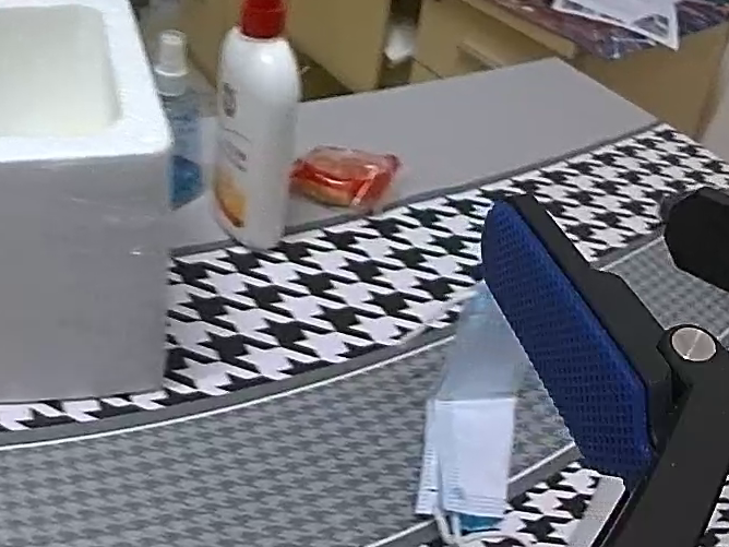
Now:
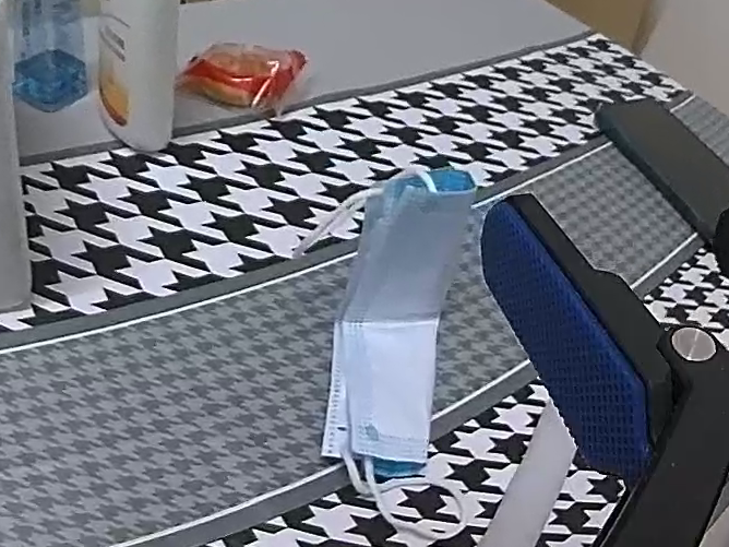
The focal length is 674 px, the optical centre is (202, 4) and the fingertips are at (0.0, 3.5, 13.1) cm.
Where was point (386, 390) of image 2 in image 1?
[471, 457]
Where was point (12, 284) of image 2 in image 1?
[147, 370]
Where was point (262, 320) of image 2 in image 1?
[365, 399]
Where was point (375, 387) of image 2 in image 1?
[461, 455]
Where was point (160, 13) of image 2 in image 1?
[281, 132]
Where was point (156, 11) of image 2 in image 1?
[277, 130]
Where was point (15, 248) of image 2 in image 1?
[153, 340]
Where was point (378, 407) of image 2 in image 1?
[463, 472]
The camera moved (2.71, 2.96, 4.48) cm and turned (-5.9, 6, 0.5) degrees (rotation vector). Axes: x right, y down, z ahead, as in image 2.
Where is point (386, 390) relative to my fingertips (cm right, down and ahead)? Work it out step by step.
In image 1: (471, 457)
Lens distortion: too large to triangulate
Depth by eye ≈ 23.9 cm
Right of the camera ≈ 7.6 cm
Down from the camera ≈ 16.0 cm
Offset = (right, down, depth) − fingertips = (7.6, 16.0, 23.9) − (0.0, 3.5, 13.1) = (7.6, 12.5, 10.8) cm
Between the fingers? no
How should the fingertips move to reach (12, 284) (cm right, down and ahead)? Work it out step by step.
In image 1: (147, 370)
Lens distortion: too large to triangulate
Depth by eye ≈ 27.5 cm
Right of the camera ≈ -8.5 cm
Down from the camera ≈ 12.5 cm
Offset = (right, down, depth) − fingertips = (-8.5, 12.5, 27.5) − (0.0, 3.5, 13.1) = (-8.5, 9.0, 14.4) cm
Between the fingers? no
